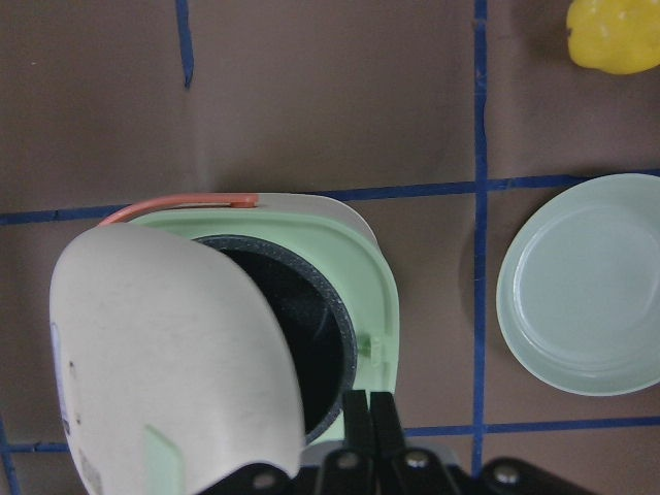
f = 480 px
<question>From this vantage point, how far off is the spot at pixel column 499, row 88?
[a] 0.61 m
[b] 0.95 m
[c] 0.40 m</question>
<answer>c</answer>
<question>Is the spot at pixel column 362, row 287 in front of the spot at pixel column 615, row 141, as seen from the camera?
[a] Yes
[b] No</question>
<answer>a</answer>
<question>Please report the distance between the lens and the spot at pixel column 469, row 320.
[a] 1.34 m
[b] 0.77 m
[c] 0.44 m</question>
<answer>c</answer>
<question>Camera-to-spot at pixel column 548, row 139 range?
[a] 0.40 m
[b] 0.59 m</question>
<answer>a</answer>
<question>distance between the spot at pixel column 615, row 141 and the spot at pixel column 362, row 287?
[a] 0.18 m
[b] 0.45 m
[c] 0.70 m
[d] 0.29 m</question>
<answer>d</answer>
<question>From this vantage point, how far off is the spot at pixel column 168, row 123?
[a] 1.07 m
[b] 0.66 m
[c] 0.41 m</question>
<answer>c</answer>
